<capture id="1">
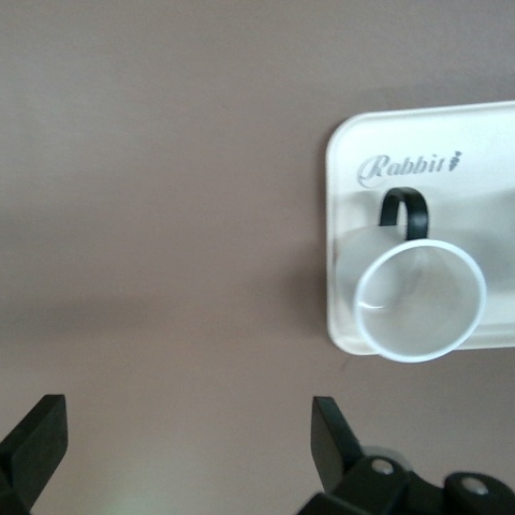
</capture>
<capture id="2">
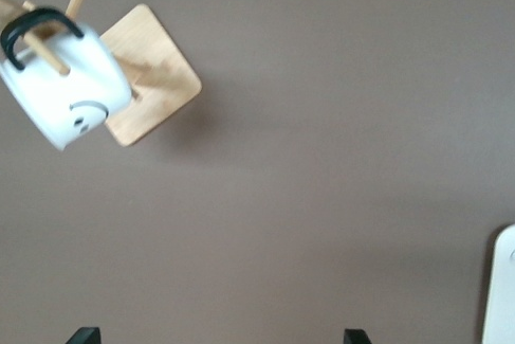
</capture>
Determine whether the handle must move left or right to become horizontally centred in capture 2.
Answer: right
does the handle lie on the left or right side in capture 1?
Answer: right
